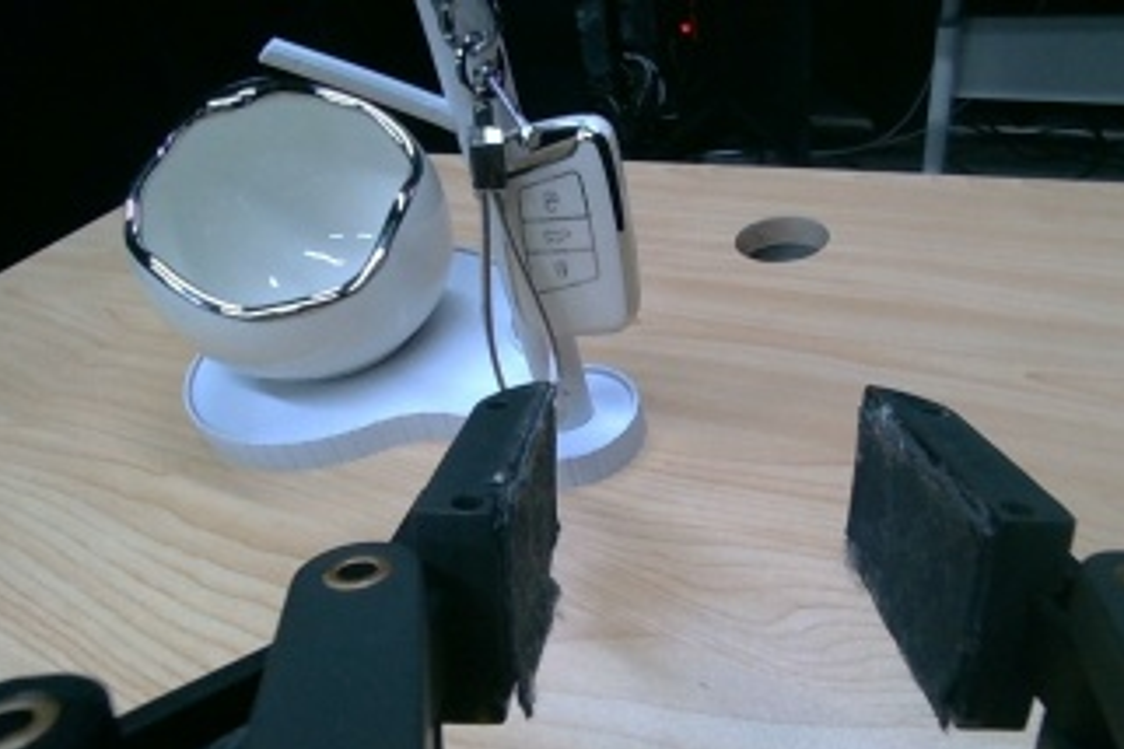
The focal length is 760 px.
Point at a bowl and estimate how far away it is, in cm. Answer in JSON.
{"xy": [285, 211], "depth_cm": 37.3}
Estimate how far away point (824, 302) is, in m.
0.358
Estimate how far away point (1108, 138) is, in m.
1.732
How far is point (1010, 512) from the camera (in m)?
0.074
